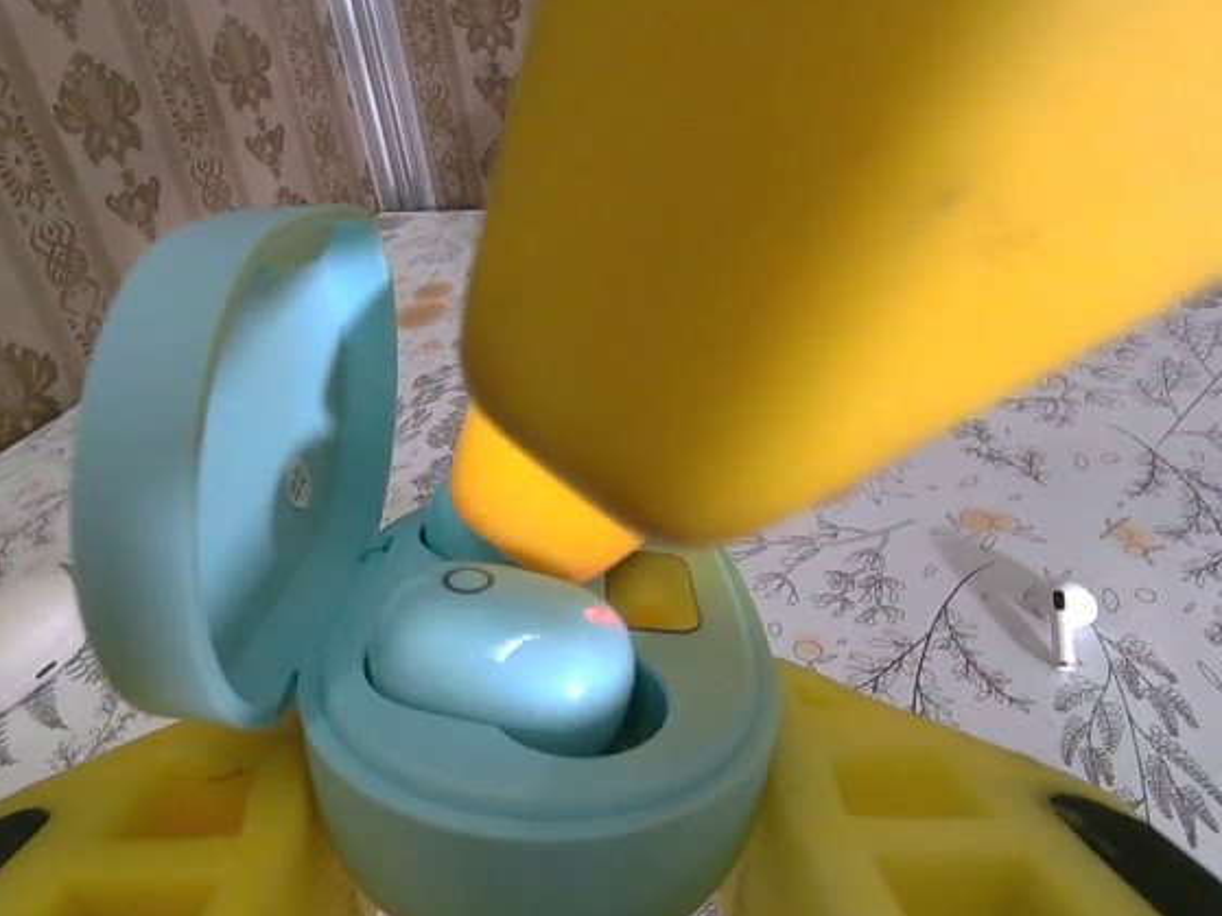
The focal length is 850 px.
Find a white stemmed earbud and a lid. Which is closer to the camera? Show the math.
White stemmed earbud: pixel (1074, 608), depth ~ 26.1 cm
Lid: pixel (239, 407), depth ~ 7.2 cm
Comparison: 7.2 < 26.1
Answer: lid
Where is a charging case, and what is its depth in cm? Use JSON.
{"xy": [239, 569], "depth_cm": 6.9}
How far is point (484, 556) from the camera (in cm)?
7.9
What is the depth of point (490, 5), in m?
0.727
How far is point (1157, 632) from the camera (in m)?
0.262
